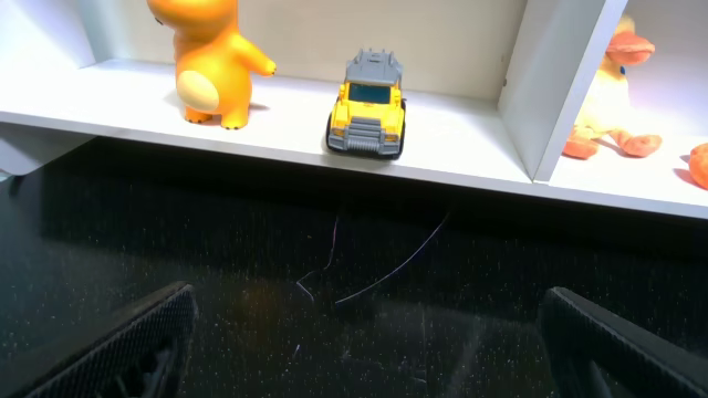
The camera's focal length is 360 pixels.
the spot at (591,346) distance to camera:
8 cm.
line length the spot at (614,71) to the spot at (472,81):
15 cm.
the spot at (614,71) observed depth:
32 cm.
spatial distance the spot at (591,346) to the spot at (610,241):
38 cm.
